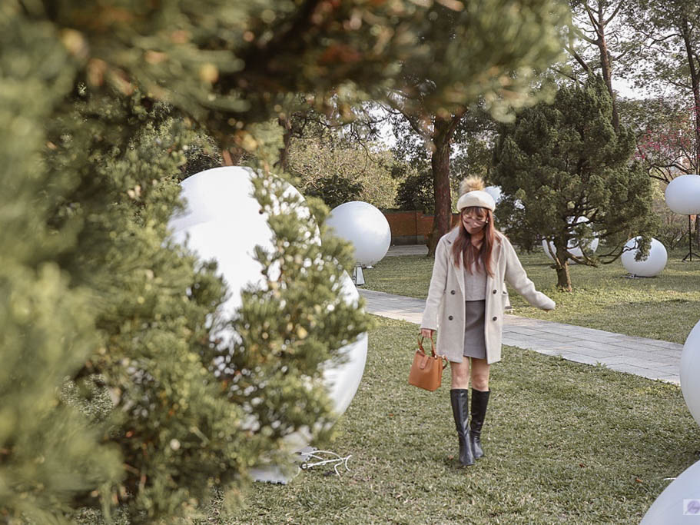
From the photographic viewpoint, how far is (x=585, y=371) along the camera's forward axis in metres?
7.68

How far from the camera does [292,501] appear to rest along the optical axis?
4434mm

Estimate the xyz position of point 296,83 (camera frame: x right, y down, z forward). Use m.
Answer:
(-0.11, -0.38, 1.38)

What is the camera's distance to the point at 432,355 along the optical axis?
535cm

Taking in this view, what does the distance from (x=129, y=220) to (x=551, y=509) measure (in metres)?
3.64

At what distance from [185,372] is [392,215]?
3572 cm

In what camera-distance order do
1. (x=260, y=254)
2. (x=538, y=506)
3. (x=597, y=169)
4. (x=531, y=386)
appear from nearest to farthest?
1. (x=260, y=254)
2. (x=538, y=506)
3. (x=531, y=386)
4. (x=597, y=169)

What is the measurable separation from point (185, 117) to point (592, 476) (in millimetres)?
4162

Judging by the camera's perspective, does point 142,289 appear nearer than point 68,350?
No

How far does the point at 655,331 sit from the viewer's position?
9785mm

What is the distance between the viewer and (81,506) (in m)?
1.58

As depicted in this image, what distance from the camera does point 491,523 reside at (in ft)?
13.2

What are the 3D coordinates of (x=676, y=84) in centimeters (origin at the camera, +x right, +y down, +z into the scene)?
(1535, -834, 3017)

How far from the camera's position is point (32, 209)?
3.55 feet

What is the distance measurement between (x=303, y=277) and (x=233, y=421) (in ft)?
1.64

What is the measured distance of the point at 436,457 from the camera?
5152 millimetres

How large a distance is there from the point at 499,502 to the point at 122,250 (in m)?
3.72

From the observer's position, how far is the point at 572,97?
12.3 meters

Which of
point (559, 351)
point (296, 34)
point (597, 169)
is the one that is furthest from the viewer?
point (597, 169)

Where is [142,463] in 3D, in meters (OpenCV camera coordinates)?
(-0.47, 0.46, 1.49)

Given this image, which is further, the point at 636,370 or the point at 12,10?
the point at 636,370

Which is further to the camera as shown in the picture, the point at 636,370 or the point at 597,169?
the point at 597,169

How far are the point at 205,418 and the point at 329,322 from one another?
1.43 feet
